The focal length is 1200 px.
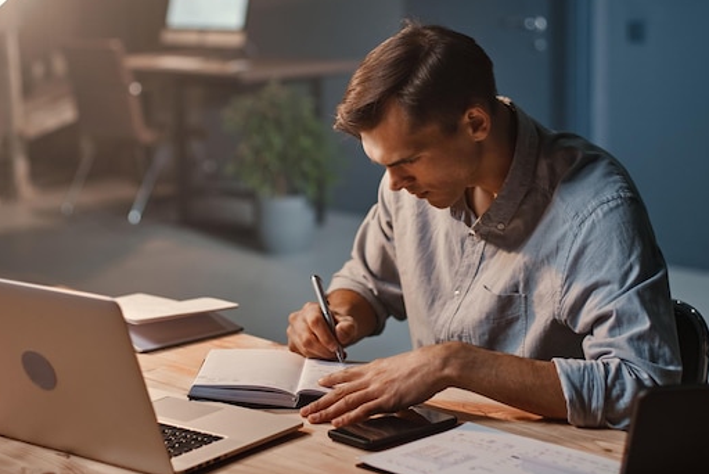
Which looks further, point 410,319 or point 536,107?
point 536,107

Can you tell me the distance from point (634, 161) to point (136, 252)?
2540mm

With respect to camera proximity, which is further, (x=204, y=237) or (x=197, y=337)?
(x=204, y=237)

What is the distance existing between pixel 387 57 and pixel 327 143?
4.40 meters

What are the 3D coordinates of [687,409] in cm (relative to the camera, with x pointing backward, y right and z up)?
(-128, 35, -18)

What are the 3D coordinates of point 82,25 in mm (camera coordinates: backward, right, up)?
(-8541, -1938, 1504)

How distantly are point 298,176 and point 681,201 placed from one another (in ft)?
6.28

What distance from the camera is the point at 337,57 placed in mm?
7252

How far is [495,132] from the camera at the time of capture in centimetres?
197

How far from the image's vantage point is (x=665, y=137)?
18.1 feet

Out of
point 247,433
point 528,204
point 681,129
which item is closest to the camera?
point 247,433

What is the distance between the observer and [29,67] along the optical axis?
28.2 feet

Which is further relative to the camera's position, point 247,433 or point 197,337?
point 197,337

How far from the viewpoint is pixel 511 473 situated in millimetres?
1479

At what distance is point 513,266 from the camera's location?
6.47 ft

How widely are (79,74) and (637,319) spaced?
5469 mm

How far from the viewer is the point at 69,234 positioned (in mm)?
6637

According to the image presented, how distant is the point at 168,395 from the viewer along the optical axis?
1837 mm

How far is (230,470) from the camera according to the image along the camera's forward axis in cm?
154

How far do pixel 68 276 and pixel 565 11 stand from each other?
2.78m

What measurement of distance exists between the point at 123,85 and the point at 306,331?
4801 millimetres

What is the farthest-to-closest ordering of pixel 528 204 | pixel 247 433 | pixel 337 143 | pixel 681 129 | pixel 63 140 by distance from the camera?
pixel 63 140, pixel 337 143, pixel 681 129, pixel 528 204, pixel 247 433

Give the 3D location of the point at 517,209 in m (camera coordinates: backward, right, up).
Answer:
(-1.98, 0.27, 0.04)
